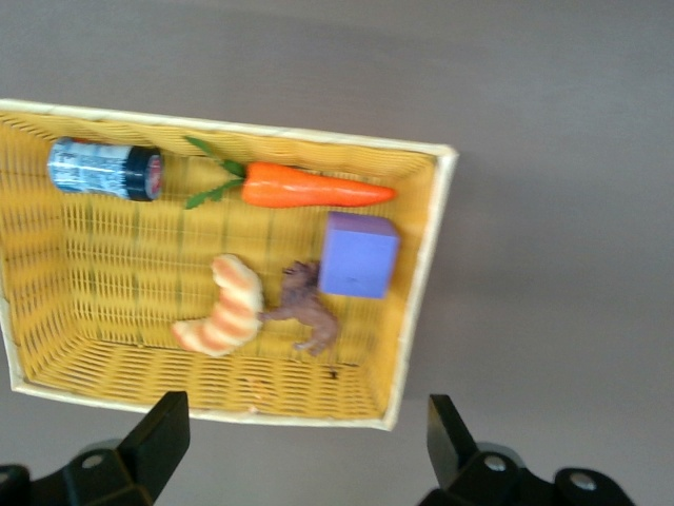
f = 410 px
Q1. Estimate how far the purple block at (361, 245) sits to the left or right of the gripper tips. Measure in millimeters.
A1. 32 mm to the right to line up with the purple block at (361, 245).

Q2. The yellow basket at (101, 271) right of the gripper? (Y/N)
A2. N.

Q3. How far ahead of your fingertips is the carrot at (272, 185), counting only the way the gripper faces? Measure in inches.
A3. It's 8.4 in.

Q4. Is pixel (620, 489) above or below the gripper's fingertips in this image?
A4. In the image, pixel (620, 489) is below the gripper's fingertips.

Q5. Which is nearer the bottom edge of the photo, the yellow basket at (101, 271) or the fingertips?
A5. The fingertips are closer to the bottom edge than the yellow basket at (101, 271).

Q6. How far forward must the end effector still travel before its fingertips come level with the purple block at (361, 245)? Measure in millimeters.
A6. 204 mm ahead.

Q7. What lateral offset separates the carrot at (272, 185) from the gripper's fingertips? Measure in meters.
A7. It comes to 0.047 m to the left.

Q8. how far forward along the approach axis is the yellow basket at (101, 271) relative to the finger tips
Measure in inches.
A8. Close to 10.4 in.

